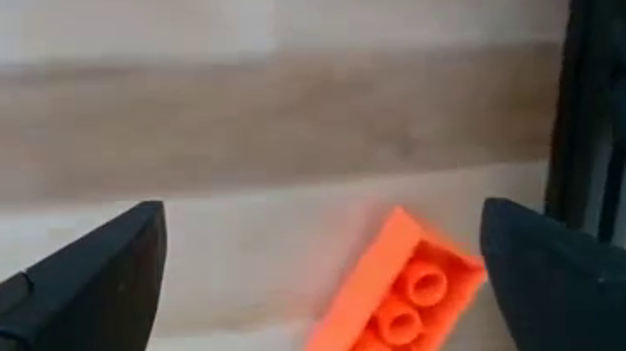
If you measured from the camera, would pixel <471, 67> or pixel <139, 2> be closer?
pixel <139, 2>
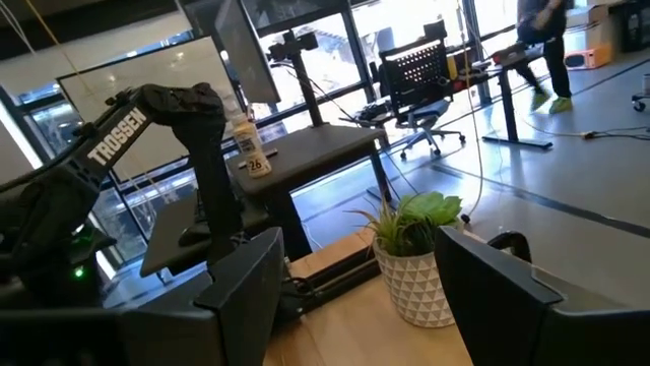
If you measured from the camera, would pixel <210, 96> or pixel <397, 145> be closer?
pixel <210, 96>
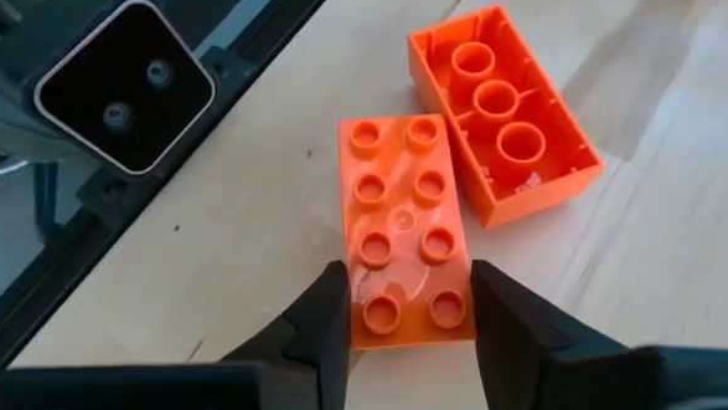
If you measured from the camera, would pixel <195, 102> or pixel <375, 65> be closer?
pixel <195, 102>
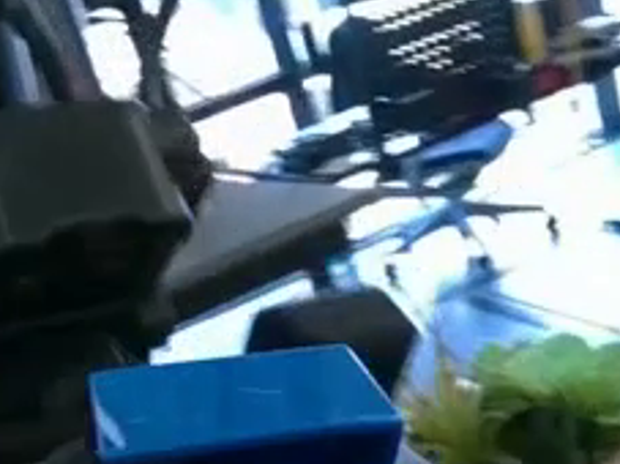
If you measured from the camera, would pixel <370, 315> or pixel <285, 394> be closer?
pixel <285, 394>
